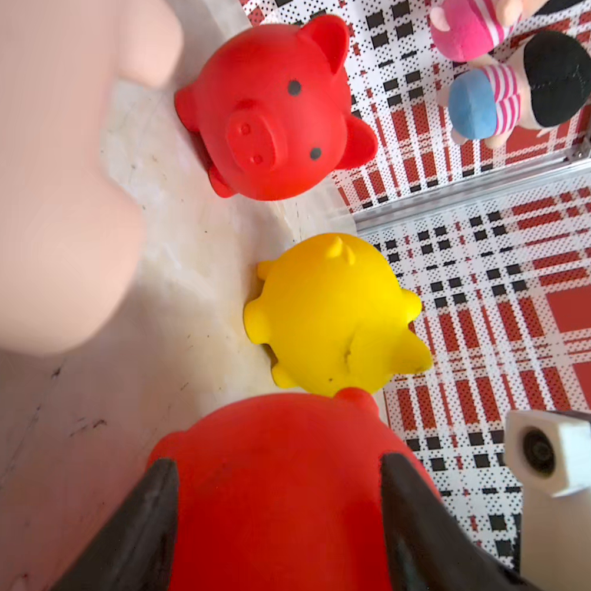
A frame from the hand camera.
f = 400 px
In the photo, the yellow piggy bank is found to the right of the gripper.
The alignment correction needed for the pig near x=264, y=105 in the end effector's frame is 6 mm to the left and 57 mm up.
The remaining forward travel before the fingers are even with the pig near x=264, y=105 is 169 mm.
